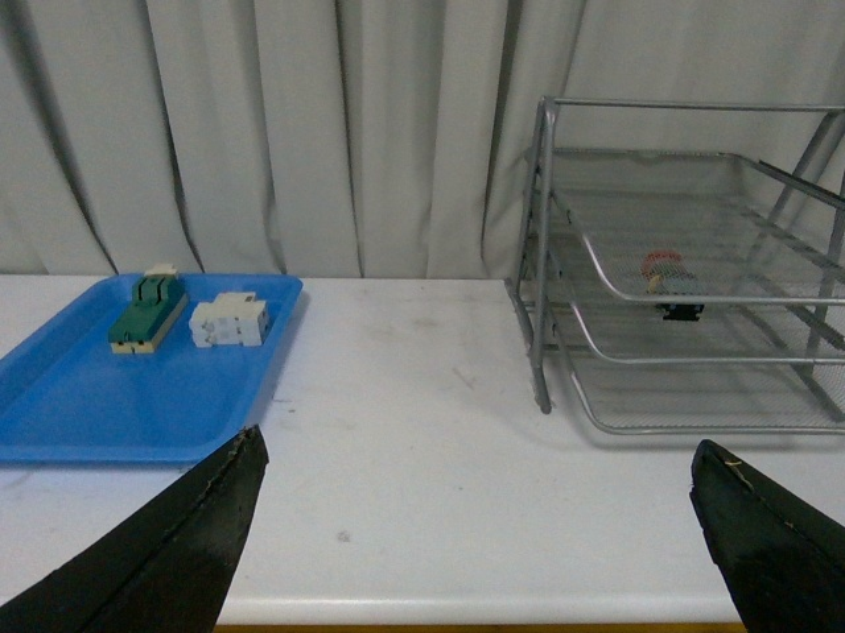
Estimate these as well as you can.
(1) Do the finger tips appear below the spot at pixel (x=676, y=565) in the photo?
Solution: No.
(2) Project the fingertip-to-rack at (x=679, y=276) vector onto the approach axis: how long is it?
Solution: Approx. 334mm.
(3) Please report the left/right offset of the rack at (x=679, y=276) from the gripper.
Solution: 213mm right.
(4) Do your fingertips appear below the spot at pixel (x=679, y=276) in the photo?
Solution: Yes.
